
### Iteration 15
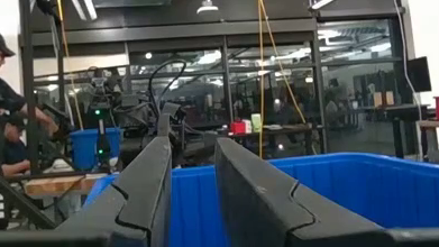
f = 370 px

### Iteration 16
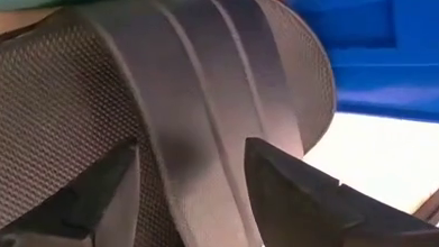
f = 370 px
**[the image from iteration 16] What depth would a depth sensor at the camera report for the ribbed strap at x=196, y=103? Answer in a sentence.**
Seen from the camera, the ribbed strap at x=196, y=103 lies at a depth of 0.11 m.


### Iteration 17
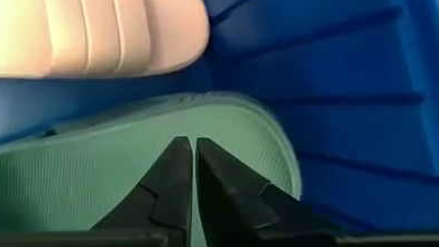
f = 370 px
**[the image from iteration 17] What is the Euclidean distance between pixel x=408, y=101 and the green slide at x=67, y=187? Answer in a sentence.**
In the real scene, pixel x=408, y=101 and the green slide at x=67, y=187 are separated by 0.15 m, point to point.

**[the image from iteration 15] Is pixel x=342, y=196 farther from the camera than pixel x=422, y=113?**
No.


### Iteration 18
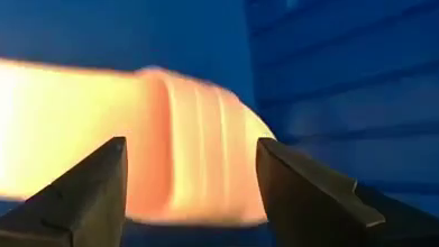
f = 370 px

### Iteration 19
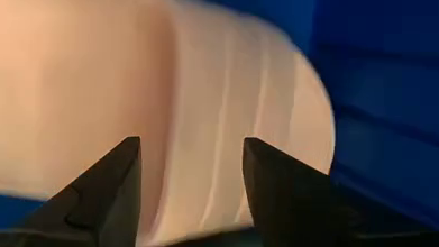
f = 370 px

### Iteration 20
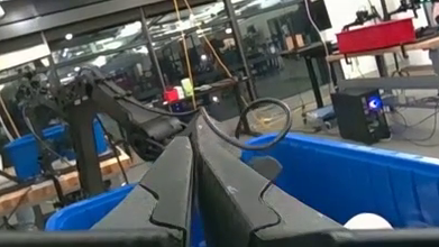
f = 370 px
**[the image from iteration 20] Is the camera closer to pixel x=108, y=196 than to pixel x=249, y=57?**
Yes.

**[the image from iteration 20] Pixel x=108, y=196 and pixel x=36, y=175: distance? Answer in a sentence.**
As the crow flies, pixel x=108, y=196 to pixel x=36, y=175 is 1.42 m.

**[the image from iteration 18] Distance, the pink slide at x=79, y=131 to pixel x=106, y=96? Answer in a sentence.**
The vector from the pink slide at x=79, y=131 to pixel x=106, y=96 has a length of 0.03 m.

